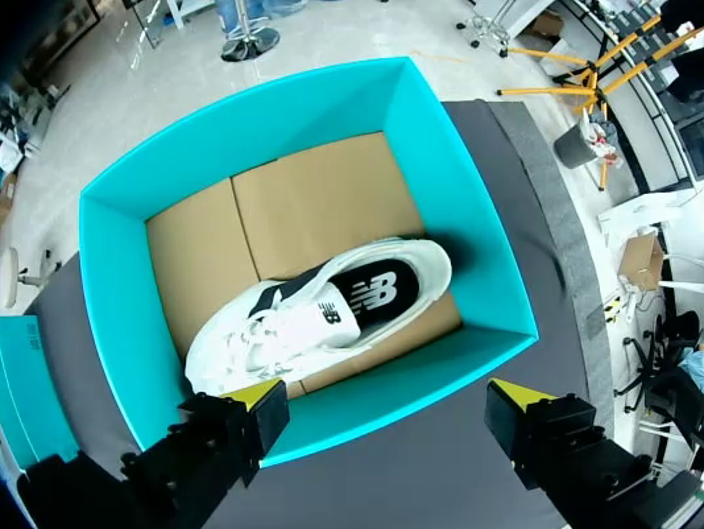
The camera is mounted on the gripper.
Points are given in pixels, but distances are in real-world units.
How far is point x=331, y=428 to point x=571, y=418?
17.8 cm
Point x=182, y=400 — depth?
25.6 cm
In this image, which is closer: point x=331, y=428 or point x=311, y=170?
point x=331, y=428
How far apart are point x=339, y=343 and point x=173, y=164 in real space, point to point?
25.2 cm
Camera-to-point x=372, y=247 range?
23.5 cm
